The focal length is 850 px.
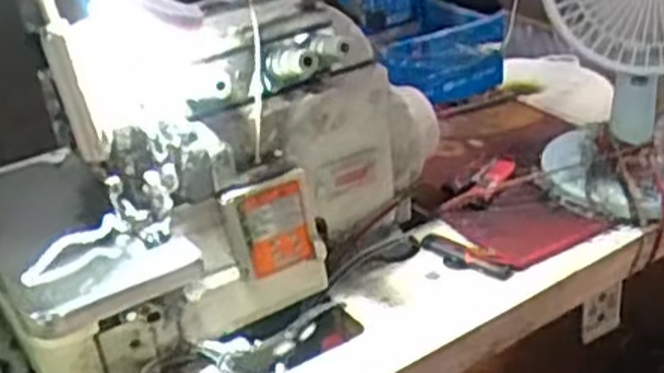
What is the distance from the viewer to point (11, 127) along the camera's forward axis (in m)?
1.611

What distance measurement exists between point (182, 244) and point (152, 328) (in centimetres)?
6.4

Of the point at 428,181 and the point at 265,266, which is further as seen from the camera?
the point at 428,181

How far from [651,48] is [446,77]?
27.6 centimetres

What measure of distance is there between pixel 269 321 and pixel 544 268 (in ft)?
0.748

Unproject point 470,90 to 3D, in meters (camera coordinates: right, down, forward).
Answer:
(0.164, -0.112, 0.997)

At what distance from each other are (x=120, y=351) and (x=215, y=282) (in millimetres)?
87

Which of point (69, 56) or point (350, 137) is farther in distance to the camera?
point (350, 137)

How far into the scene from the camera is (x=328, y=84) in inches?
26.10

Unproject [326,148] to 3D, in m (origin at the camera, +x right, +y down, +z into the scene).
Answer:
(-0.004, -0.031, 0.684)

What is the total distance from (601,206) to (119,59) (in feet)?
1.428

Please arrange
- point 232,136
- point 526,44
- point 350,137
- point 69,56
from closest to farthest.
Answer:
1. point 69,56
2. point 232,136
3. point 350,137
4. point 526,44

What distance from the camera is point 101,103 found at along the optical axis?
575 mm

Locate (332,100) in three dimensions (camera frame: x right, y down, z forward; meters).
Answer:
(0.001, -0.067, 0.662)

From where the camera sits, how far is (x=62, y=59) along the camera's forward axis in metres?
0.573

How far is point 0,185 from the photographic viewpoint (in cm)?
68.4

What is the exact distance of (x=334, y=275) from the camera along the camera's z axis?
27.56 inches

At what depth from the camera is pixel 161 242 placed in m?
0.587

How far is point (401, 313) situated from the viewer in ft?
2.210

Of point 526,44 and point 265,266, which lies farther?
point 526,44

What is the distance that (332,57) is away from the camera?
24.44 inches

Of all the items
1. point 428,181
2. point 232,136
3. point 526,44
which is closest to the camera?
point 232,136

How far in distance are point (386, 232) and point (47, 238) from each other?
0.918 feet
